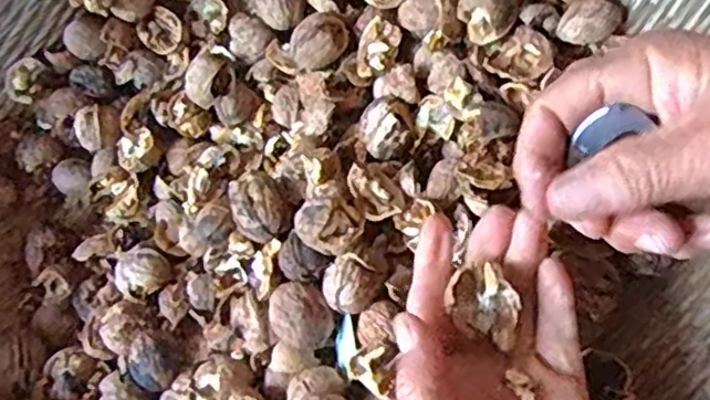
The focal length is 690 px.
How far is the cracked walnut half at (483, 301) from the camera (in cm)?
27.6
